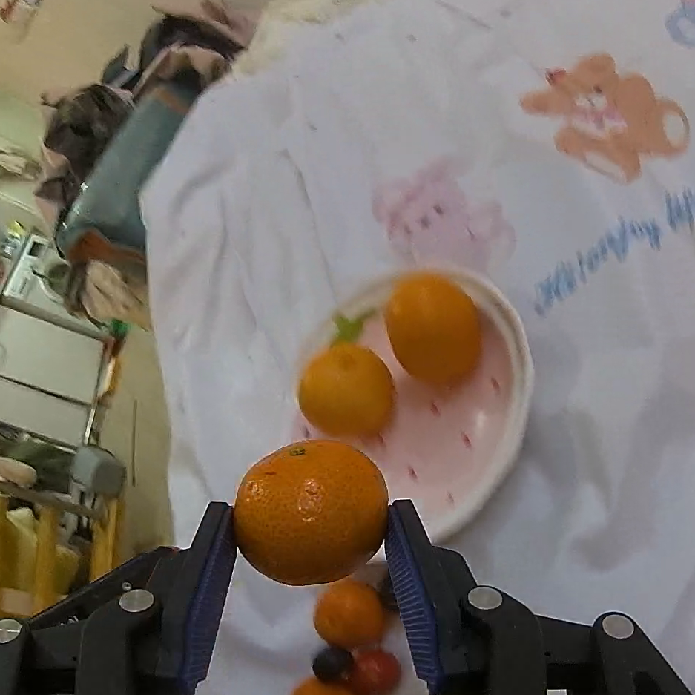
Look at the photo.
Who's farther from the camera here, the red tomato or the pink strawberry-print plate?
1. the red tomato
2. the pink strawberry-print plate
2
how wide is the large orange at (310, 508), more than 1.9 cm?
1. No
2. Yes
2
